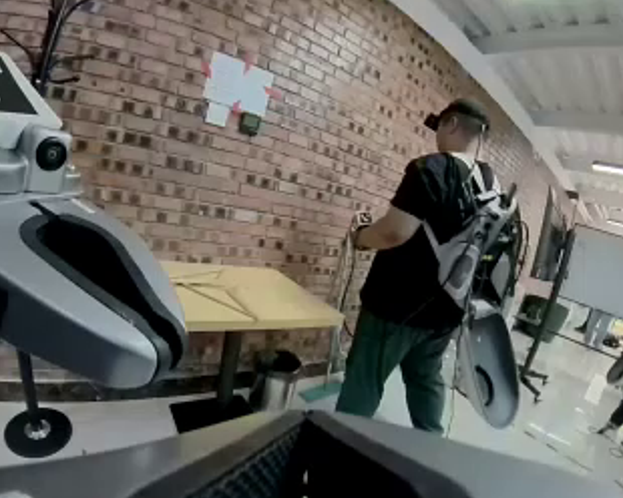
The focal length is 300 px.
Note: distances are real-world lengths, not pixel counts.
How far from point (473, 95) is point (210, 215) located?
7.375 ft

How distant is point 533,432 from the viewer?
161.9cm

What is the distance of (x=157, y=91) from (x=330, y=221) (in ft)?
3.60

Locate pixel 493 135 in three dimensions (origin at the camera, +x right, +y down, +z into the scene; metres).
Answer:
(1.651, -1.045, 2.472)

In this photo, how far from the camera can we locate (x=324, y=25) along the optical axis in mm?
1406

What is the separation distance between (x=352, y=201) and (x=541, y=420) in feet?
7.03

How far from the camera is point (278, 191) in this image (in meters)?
1.52

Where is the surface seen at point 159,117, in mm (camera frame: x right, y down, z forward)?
(-627, -555, 1140)

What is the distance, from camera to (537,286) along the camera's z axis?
365.3 centimetres

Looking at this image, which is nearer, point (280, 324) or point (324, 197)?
point (280, 324)

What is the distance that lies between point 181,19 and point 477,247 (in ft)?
4.84

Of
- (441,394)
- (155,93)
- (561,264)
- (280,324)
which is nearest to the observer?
(280,324)

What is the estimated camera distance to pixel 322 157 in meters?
1.61

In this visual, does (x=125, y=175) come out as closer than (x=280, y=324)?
No

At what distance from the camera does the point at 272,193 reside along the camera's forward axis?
4.943ft

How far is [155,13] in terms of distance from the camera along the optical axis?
1002 mm

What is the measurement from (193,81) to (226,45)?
226 millimetres

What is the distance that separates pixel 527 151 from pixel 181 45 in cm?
347.1

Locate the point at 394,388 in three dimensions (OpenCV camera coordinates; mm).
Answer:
(586, 968, 1956)

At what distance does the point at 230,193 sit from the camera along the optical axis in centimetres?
139.0

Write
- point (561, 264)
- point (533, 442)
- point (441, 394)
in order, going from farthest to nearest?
1. point (561, 264)
2. point (533, 442)
3. point (441, 394)

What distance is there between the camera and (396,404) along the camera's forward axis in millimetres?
1771

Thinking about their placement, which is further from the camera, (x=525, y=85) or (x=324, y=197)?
(x=525, y=85)
